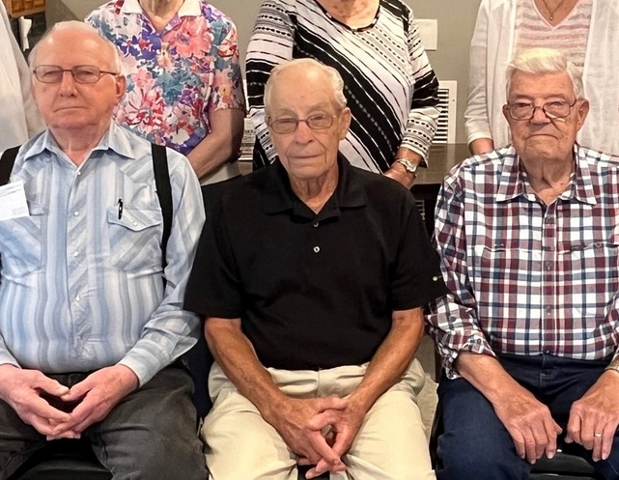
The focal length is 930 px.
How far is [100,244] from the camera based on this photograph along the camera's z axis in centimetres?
199

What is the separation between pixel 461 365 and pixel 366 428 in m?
0.25

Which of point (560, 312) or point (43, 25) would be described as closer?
point (560, 312)

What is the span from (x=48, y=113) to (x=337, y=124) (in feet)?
1.98

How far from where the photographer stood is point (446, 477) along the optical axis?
1.82 meters

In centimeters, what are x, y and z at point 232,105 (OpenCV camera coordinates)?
(-20, -34, 241)

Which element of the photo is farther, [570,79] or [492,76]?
[492,76]

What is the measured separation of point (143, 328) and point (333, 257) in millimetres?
436

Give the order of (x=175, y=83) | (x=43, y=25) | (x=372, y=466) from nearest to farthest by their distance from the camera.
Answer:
(x=372, y=466), (x=175, y=83), (x=43, y=25)

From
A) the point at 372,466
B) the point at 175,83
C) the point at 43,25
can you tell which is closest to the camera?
the point at 372,466

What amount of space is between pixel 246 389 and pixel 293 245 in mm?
314

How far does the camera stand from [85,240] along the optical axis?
1983 mm

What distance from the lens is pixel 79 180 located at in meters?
2.00

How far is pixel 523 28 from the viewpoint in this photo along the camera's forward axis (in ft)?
7.94

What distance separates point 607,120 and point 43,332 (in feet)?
4.91

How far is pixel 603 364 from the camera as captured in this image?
6.54 feet

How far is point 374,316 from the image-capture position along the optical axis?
2.00 m

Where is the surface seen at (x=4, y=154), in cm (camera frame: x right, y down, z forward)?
(-65, -18, 203)

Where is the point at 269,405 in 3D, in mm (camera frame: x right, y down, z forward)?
(-80, 336, 1905)

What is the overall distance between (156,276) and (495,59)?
1089 millimetres

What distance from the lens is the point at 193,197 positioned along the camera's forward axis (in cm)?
206

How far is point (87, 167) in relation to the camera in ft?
6.58

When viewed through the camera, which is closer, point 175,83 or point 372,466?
point 372,466
